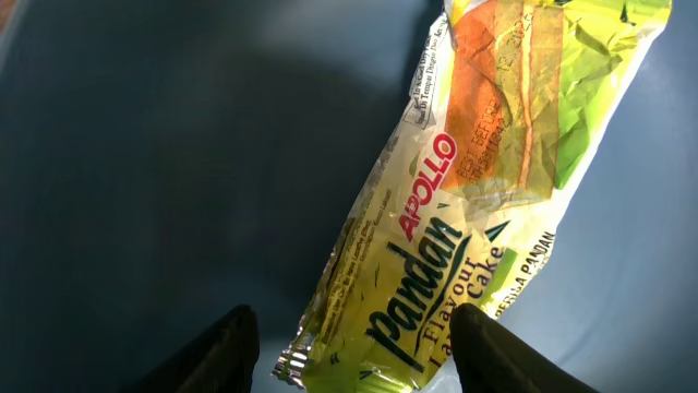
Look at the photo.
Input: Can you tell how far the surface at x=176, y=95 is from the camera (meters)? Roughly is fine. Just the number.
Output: 0.11
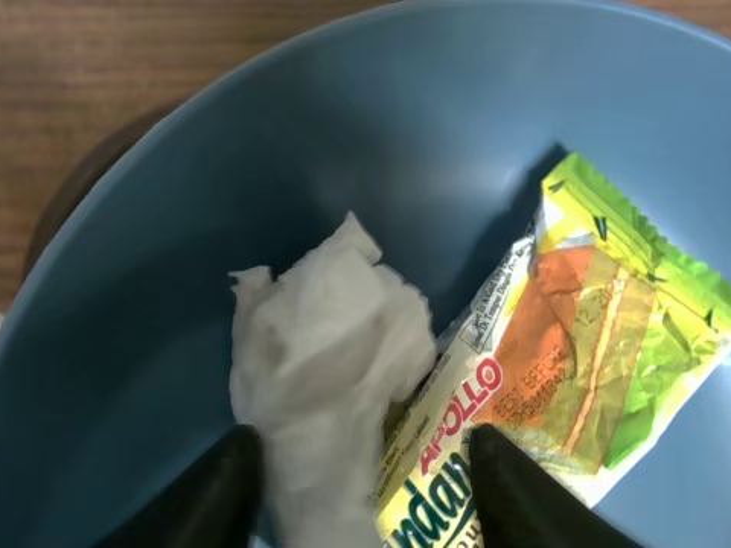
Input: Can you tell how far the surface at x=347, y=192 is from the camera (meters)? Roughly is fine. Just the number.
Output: 0.12
